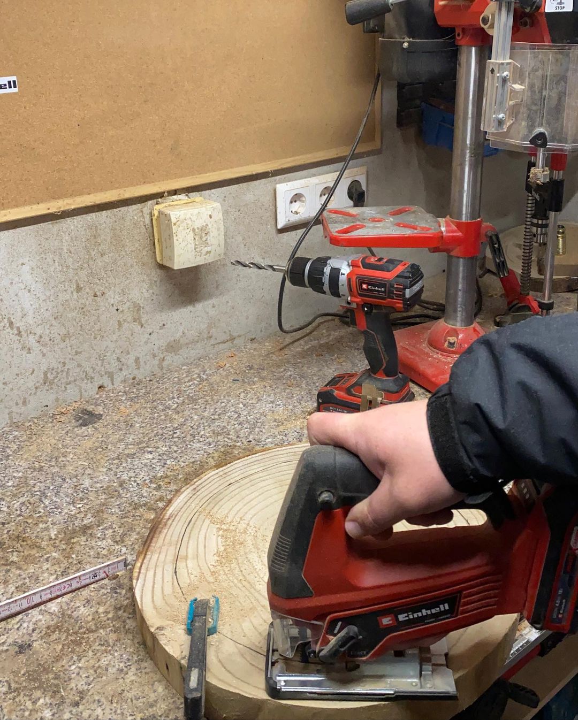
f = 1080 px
Query: What size is the drill battery pack at (362,392) along its longest edge? Measure in feet.
Result: about 0.4 feet
Query: What size is the jigsaw base plate along its longest edge? Measure in feet.
Result: about 0.6 feet
Query: Is the red and black drill at (364,314) nearer the camera than the jigsaw base plate, or is it the reverse?
Result: the jigsaw base plate
